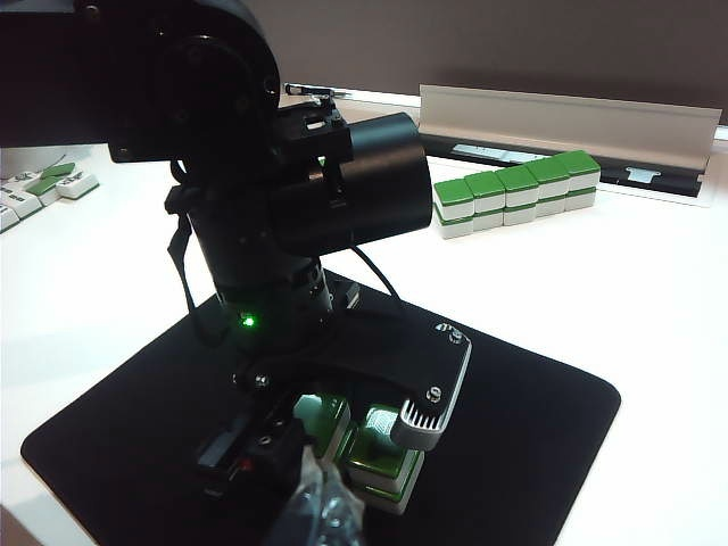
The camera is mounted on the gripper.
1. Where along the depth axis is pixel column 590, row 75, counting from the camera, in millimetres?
around 637 millimetres
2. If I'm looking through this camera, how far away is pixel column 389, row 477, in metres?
around 0.295 metres
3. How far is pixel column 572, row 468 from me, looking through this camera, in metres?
around 0.330 metres
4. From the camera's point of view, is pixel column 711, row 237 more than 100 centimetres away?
no
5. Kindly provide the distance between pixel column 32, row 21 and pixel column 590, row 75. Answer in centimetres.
around 61.8 centimetres
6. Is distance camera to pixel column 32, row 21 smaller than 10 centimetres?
no
